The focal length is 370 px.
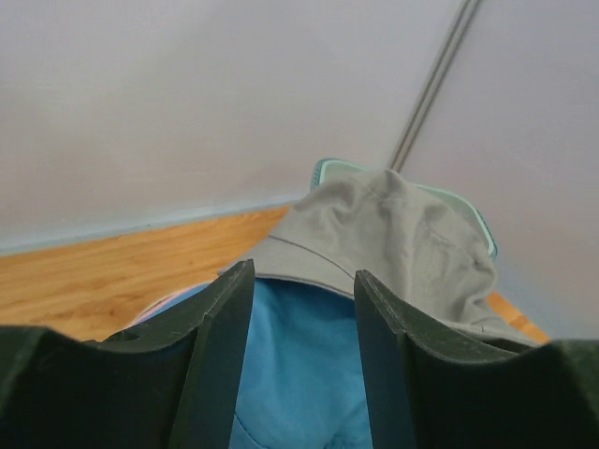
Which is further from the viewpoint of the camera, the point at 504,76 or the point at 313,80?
the point at 504,76

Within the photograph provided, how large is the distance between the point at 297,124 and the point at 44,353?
2.345ft

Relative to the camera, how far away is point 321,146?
0.795 m

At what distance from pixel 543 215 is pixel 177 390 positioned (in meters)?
0.823

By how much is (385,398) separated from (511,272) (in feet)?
2.711

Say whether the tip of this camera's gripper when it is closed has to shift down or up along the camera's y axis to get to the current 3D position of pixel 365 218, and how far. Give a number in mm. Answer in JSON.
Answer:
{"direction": "up", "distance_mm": 25}

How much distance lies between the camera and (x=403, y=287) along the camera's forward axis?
23.3 centimetres

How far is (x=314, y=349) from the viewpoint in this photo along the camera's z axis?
20.9 centimetres

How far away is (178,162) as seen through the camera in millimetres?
621

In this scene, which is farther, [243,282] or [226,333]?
[243,282]

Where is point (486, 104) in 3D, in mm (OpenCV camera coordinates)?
(383, -262, 768)

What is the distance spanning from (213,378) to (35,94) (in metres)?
0.517

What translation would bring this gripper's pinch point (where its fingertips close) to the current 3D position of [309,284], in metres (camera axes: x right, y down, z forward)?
(0.003, 0.018, 0.088)

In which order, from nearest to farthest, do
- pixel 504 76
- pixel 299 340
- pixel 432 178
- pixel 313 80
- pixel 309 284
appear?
1. pixel 299 340
2. pixel 309 284
3. pixel 313 80
4. pixel 504 76
5. pixel 432 178

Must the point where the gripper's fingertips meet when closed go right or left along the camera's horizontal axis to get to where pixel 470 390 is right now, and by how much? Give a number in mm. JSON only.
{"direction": "right", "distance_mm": 23}

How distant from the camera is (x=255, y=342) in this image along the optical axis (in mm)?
201

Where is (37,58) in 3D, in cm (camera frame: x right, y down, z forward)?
(-31.7, -20.1, 42.8)

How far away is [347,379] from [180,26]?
0.500 m

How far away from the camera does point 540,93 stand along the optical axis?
68.4 cm

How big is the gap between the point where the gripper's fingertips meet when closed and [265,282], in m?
0.081

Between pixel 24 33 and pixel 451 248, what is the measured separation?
0.504 metres

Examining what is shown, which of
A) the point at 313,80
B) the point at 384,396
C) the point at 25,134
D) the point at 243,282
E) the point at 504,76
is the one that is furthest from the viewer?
the point at 504,76

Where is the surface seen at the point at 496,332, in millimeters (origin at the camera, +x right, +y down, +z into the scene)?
(118, 65, 224)

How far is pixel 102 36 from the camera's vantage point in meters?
0.449

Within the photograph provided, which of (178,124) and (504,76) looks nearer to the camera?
(178,124)

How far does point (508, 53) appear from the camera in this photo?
71.5 cm

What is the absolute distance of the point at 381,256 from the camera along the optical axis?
0.249m
